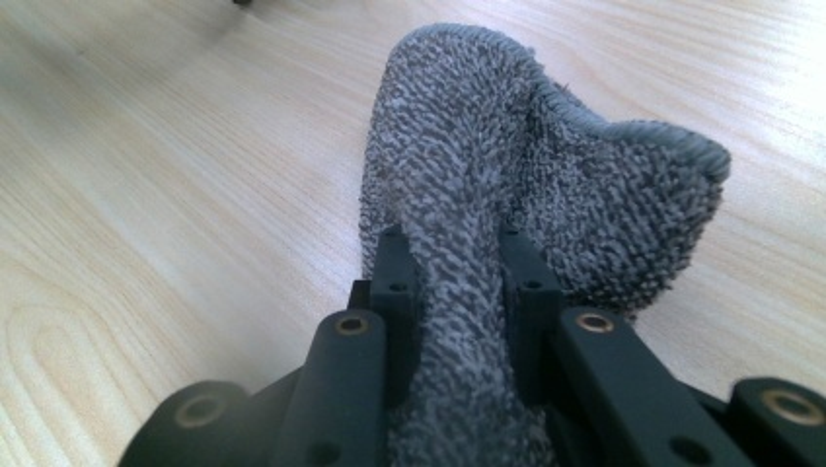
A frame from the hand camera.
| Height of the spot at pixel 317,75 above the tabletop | 0.0cm |
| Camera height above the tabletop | 11.8cm |
